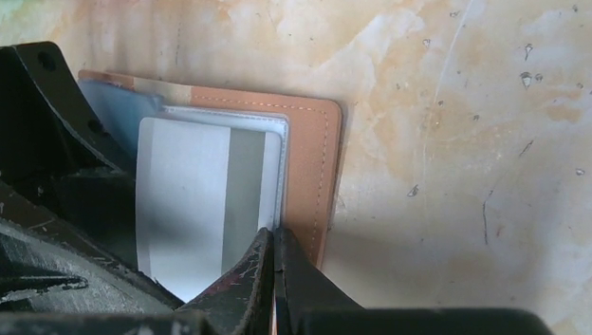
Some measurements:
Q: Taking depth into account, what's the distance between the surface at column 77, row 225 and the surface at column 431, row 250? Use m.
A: 0.139
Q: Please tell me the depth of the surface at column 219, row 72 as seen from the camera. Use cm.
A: 17.1
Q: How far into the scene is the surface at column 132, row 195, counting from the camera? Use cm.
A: 16.4
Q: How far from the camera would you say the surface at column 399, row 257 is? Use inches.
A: 5.1
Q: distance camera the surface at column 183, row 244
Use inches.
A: 6.4
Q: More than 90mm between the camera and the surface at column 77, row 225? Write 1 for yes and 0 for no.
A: 1
